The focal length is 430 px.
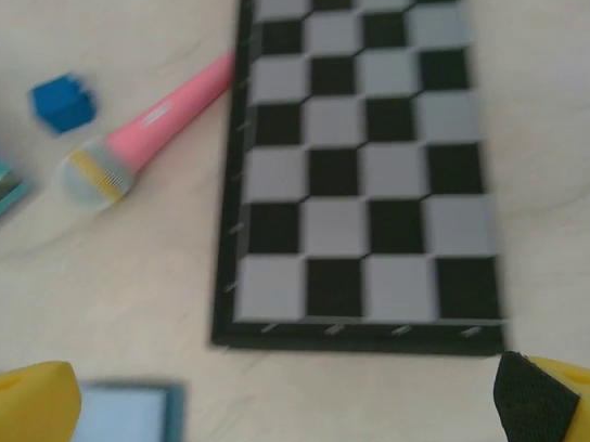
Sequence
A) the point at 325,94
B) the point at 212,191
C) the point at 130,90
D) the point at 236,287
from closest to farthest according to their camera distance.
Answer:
the point at 236,287, the point at 325,94, the point at 212,191, the point at 130,90

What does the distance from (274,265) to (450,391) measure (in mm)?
140

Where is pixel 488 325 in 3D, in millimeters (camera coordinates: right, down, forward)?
(113, 61, 250)

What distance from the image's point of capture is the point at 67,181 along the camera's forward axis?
31.1 cm

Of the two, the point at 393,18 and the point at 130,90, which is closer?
the point at 393,18

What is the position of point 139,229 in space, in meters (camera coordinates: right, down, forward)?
(-0.125, 0.007, 0.339)

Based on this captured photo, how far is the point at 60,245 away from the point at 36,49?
0.712ft

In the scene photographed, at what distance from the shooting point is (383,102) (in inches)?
12.06

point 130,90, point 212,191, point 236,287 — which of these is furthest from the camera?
point 130,90

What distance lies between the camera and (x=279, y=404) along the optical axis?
0.937 feet

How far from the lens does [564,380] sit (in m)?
0.08

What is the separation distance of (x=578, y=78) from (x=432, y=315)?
237 millimetres

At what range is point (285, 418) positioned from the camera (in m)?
0.28

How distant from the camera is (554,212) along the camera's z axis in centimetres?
30.8

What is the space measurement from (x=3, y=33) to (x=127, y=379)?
38.1 centimetres

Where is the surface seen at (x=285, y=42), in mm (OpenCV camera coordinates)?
(-7, -140, 334)

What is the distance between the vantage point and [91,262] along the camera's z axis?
0.33 meters

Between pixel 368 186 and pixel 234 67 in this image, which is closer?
pixel 368 186

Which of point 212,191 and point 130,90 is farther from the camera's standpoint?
point 130,90

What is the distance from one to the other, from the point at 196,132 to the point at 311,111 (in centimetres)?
11.0

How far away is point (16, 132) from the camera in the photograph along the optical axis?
1.262ft

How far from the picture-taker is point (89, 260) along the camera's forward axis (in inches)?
13.19

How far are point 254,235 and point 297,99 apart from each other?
0.11 metres
